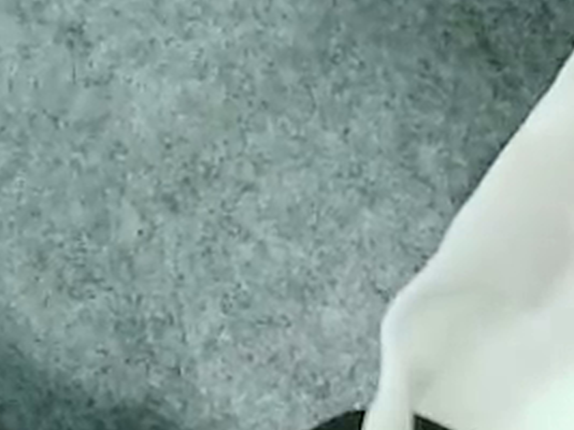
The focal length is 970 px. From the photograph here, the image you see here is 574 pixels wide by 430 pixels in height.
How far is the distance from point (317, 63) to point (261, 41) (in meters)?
0.012

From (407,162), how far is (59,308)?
0.084m

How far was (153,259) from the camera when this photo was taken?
0.215 m

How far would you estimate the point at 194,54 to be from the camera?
0.673 ft

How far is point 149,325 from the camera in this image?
0.218 meters

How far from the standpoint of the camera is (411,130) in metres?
0.195

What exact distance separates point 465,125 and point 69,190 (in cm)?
8.6

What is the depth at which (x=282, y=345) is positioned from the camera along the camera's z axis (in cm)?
21.1

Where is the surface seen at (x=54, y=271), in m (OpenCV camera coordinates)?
(-0.050, 0.013, 0.222)

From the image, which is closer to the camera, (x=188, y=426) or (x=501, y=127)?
(x=501, y=127)

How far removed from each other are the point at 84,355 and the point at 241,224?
0.048m

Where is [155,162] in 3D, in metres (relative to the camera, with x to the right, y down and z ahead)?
(-0.027, -0.011, 0.212)

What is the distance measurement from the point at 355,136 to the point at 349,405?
58 mm

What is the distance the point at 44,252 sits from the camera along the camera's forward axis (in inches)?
8.74

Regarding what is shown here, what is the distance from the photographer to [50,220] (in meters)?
0.220

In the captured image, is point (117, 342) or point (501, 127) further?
point (117, 342)

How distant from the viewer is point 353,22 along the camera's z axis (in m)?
0.195

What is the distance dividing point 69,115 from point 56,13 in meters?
0.020

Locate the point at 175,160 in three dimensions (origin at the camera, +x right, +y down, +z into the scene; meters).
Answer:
(-0.023, -0.011, 0.210)

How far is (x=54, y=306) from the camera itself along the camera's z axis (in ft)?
0.733
